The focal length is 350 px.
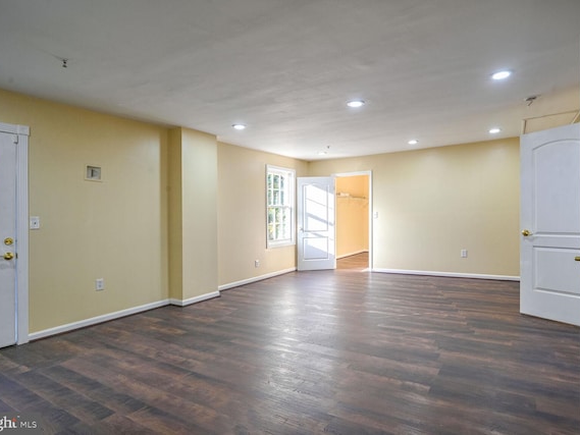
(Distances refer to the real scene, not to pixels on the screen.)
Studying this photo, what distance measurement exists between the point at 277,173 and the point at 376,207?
2138mm

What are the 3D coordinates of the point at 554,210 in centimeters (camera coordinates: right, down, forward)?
(288, -8, 374)

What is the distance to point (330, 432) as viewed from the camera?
1940mm

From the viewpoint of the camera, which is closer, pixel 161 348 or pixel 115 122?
pixel 161 348

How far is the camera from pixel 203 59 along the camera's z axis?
2.65m

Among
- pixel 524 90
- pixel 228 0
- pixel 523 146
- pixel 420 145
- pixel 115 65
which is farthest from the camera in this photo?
pixel 420 145

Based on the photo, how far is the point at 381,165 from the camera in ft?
23.1

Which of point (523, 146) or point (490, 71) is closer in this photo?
point (490, 71)

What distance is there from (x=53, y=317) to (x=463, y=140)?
626cm

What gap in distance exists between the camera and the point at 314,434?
193 centimetres

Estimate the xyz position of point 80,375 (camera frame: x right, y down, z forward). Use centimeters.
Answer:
(-163, 122, 274)

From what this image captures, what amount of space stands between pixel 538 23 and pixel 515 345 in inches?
103

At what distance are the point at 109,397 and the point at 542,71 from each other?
4.19 metres

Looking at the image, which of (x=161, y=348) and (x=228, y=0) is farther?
(x=161, y=348)

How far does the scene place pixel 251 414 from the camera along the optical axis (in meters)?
2.15

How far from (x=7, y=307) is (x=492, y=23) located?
460 cm

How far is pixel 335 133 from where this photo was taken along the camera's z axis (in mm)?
5186

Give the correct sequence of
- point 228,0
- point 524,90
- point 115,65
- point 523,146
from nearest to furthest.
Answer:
1. point 228,0
2. point 115,65
3. point 524,90
4. point 523,146

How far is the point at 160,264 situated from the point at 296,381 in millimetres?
2922

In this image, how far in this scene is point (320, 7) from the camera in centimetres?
197

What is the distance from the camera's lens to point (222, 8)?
198 cm

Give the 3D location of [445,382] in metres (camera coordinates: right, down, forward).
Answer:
(1.12, 1.18, 2.47)

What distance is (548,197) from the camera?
3773 millimetres
